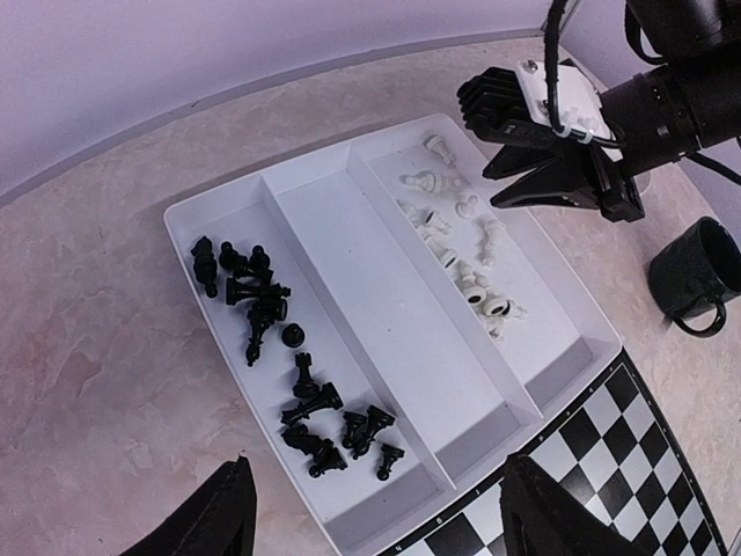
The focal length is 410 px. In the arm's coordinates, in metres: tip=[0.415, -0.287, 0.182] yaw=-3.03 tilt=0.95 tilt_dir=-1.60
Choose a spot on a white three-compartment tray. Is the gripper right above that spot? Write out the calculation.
White three-compartment tray: at (395, 335)
Going straight down, the gripper lands at: (326, 478)
Offset right in the picture ≈ 0.048 m
Offset up in the picture ≈ 0.101 m
Picture right, in the arm's axes = (cos(yaw), sin(yaw)) = (cos(-3.03), sin(-3.03)) = (-0.994, -0.111)
Picture up, in the arm's axes = (-sin(yaw), cos(yaw)) = (0.111, -0.994)
Move = offset right × picture right + offset up × picture up = 0.048 × (-0.994, -0.111) + 0.101 × (0.111, -0.994) = (-0.037, -0.106) m
New position = tip + move = (0.415, -0.287) + (-0.037, -0.106) = (0.378, -0.393) m
Distance to move = √((-0.037)² + (-0.106)²) = 0.112 m
Lined up (within 0.02 m)? 0.112 ≥ 0.02, so no
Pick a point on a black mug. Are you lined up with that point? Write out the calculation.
Black mug: at (696, 272)
Going straight down, the gripper lands at: (326, 478)
Offset right in the picture ≈ 0.336 m
Offset up in the picture ≈ 0.142 m
Picture right, in the arm's axes = (cos(yaw), sin(yaw)) = (cos(-3.03), sin(-3.03)) = (-0.994, -0.111)
Picture up, in the arm's axes = (-sin(yaw), cos(yaw)) = (0.111, -0.994)
Move = offset right × picture right + offset up × picture up = 0.336 × (-0.994, -0.111) + 0.142 × (0.111, -0.994) = (-0.318, -0.178) m
New position = tip + move = (0.415, -0.287) + (-0.318, -0.178) = (0.097, -0.465) m
Distance to move = √((-0.318)² + (-0.178)²) = 0.364 m
Lined up (within 0.02 m)? 0.364 ≥ 0.02, so no
